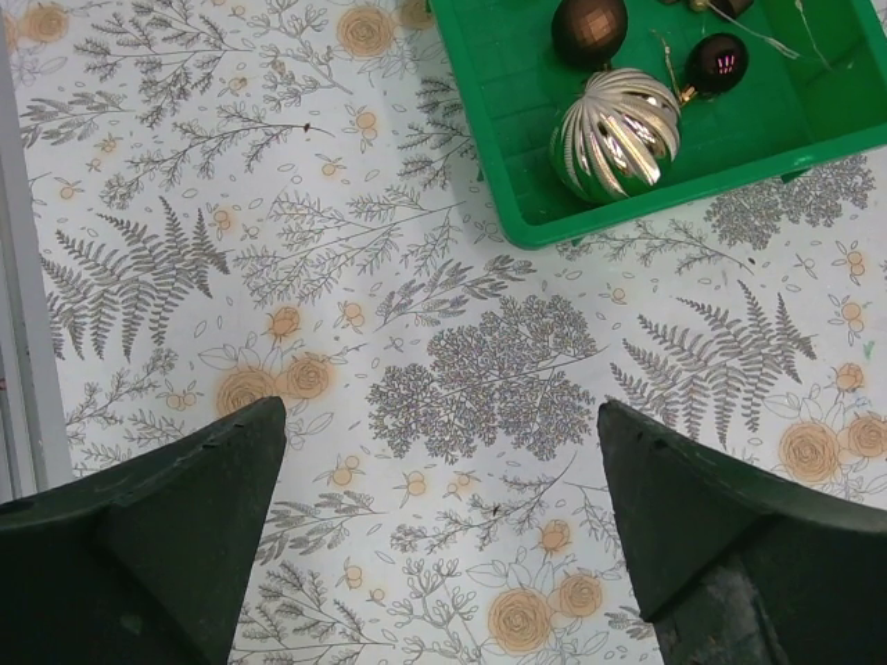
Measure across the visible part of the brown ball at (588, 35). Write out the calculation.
Actual size ≈ 4.6 cm
Opposite edges: (552, 35), (625, 35)
Size in the image = 625 - 552 = 73 px
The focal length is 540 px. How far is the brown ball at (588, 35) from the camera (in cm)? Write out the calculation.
Distance = focal length * actual size / size in the image = 540 * 4.6 / 73 = 34.0 cm
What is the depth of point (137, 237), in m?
0.358
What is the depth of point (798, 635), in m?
0.066
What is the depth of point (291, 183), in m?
0.362
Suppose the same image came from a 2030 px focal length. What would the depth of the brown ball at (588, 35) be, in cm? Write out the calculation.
Distance = focal length * actual size / size in the image = 2030 * 4.6 / 73 = 127.9 cm
